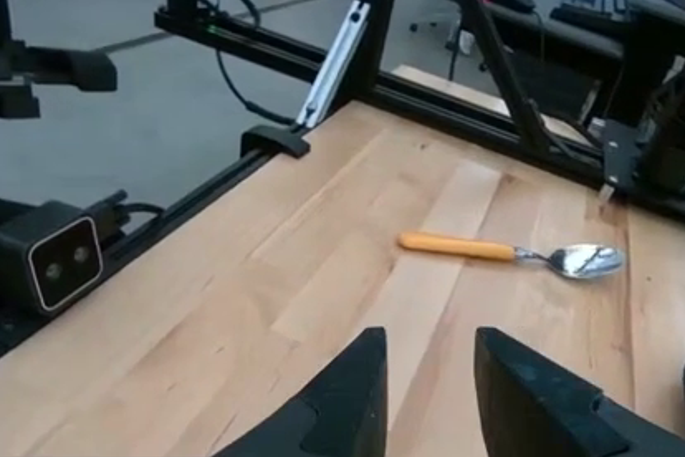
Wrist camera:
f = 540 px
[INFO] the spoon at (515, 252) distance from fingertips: 13.8 inches
